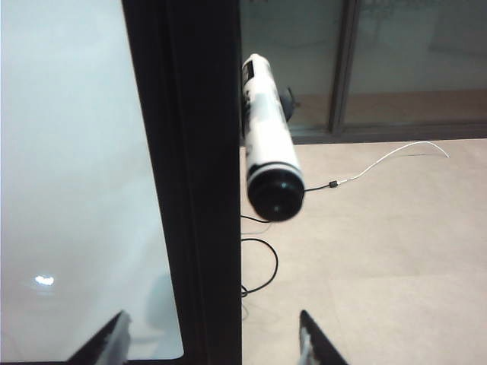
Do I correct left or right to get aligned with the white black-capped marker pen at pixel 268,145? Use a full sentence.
Relative to the end effector, the white black-capped marker pen at pixel 268,145 falls on the right.

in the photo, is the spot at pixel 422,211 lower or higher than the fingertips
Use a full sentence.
The spot at pixel 422,211 is higher in the photo.

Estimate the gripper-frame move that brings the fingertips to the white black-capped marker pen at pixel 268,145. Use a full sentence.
Measured from the fingertips in the gripper's frame, the white black-capped marker pen at pixel 268,145 lies 1.4 cm right, 4.0 cm up and 2.5 cm forward.

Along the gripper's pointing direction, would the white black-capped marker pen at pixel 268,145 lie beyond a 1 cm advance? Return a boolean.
true

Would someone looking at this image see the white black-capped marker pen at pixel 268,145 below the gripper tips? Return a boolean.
False.

